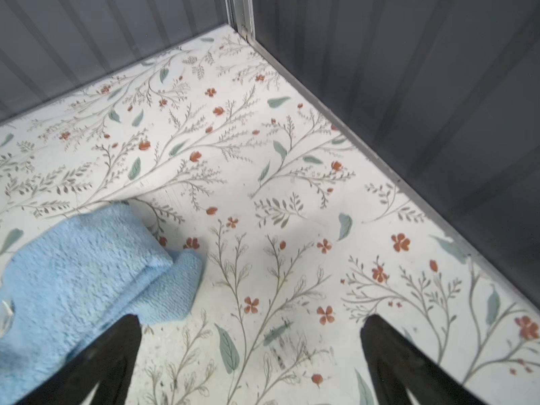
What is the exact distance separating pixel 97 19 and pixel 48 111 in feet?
0.497

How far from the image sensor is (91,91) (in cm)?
33.7

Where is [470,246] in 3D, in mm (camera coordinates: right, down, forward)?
(214, 44, 260)

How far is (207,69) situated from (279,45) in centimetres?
13.3

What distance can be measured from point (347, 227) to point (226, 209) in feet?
0.401

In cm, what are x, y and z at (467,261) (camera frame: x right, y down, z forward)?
(16.8, 4.7, 20.8)

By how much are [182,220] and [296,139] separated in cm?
15.8

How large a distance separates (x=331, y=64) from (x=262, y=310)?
29.5cm

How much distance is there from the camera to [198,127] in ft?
0.964

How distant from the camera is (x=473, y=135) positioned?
208mm

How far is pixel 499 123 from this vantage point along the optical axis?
189mm

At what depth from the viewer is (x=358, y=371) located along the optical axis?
0.577 ft

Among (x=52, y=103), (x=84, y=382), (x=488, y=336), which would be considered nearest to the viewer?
(x=84, y=382)

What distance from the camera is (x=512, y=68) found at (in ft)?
0.551

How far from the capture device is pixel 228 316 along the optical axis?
0.194 metres

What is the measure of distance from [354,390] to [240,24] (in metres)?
0.519

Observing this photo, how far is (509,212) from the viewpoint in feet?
0.704

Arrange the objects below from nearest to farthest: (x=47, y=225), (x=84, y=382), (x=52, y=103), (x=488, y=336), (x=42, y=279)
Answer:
(x=84, y=382) < (x=42, y=279) < (x=488, y=336) < (x=47, y=225) < (x=52, y=103)

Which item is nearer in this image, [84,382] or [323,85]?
[84,382]

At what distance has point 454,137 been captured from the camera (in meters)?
0.222

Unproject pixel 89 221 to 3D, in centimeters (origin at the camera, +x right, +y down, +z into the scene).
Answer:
(-15.8, 1.6, 18.8)

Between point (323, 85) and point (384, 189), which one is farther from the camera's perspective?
point (323, 85)
